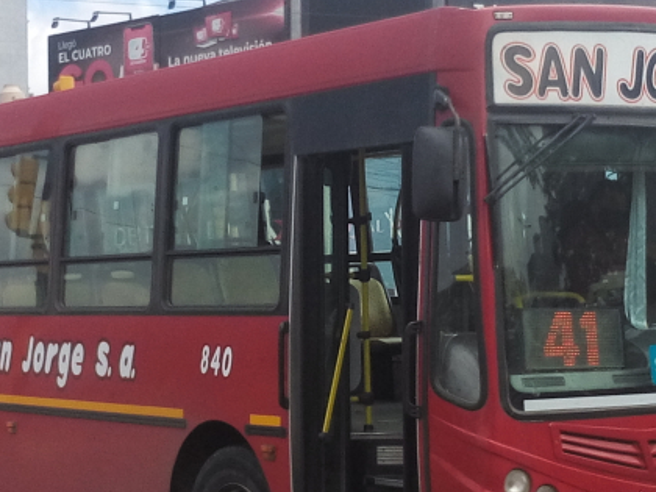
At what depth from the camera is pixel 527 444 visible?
6.82 m

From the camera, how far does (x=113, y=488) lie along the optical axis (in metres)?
9.38

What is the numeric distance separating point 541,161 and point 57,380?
13.5ft

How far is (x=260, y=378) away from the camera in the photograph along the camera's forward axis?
8172 mm

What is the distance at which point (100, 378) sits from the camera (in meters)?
9.56

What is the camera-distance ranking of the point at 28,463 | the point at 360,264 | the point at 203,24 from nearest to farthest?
the point at 360,264 < the point at 28,463 < the point at 203,24

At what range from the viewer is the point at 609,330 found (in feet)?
23.1

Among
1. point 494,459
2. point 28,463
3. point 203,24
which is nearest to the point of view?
point 494,459

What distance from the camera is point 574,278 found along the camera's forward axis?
23.2ft

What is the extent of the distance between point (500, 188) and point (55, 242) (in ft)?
13.0

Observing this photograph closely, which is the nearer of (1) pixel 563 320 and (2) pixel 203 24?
(1) pixel 563 320

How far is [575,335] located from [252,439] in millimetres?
2000

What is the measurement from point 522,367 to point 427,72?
1.44 m

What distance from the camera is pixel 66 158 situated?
10102 mm

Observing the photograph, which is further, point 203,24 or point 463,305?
point 203,24

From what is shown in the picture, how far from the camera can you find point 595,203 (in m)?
7.15

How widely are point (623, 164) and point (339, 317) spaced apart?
1.66 meters

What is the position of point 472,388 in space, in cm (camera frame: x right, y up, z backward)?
(63, -62, -693)

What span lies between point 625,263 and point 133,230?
3.33 meters

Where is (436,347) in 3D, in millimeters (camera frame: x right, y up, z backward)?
(486, -455, -7074)

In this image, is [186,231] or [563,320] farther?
[186,231]

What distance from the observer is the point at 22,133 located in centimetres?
1066

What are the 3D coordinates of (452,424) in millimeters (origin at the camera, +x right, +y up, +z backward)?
(548, -785, -6959)
